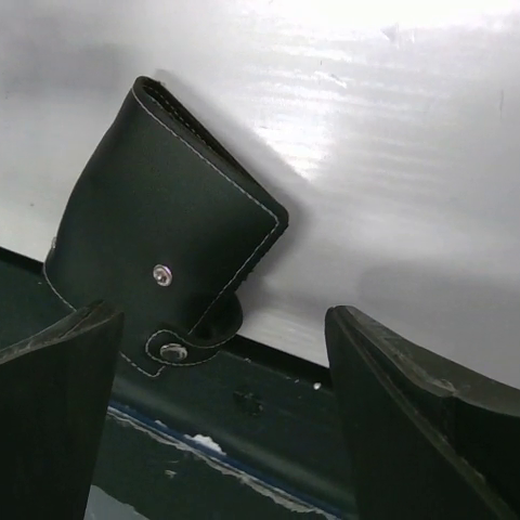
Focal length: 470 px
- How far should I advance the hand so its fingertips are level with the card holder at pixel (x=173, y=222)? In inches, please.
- About 1.4 in.
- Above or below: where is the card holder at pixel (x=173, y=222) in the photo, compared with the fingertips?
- In the photo, the card holder at pixel (x=173, y=222) is above the fingertips.
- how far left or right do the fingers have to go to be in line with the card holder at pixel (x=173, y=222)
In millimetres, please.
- Roughly 18 mm to the left.
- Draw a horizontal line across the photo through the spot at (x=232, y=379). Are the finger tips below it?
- No.
